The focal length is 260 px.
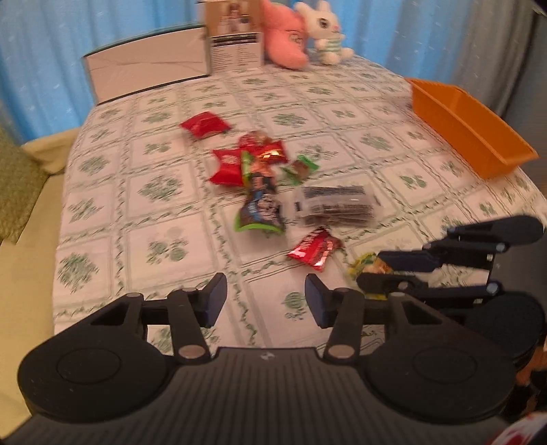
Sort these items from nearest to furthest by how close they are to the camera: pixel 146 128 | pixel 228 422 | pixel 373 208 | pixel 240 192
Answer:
pixel 228 422, pixel 373 208, pixel 240 192, pixel 146 128

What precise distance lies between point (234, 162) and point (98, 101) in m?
0.43

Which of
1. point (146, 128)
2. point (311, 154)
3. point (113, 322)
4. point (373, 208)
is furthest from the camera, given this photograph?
point (146, 128)

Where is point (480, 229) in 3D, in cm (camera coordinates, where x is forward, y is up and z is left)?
(14.6, -1.0, -16.5)

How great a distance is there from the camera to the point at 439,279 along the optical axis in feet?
0.68

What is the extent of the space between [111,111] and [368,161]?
0.48 m

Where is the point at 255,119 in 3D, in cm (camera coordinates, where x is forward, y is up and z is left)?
(37.7, 15.0, 1.8)

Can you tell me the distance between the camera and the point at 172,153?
0.32 metres

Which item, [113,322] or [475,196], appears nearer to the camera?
[113,322]

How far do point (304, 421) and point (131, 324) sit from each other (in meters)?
0.06

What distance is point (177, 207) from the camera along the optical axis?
0.854ft

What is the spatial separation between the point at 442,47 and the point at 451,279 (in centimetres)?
115.6

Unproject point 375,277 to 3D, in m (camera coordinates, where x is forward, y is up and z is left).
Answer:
(0.177, -0.046, -0.082)

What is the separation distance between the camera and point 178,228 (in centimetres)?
24.3

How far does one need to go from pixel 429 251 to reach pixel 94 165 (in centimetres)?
41.1

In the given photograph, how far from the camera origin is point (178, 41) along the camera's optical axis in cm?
42.4

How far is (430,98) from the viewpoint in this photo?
0.36 meters

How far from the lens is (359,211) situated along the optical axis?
0.24 m

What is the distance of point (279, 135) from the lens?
0.35m

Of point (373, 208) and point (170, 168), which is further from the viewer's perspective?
point (170, 168)

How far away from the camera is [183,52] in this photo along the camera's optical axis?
0.45m

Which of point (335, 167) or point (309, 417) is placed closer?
point (309, 417)

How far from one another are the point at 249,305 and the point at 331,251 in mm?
84
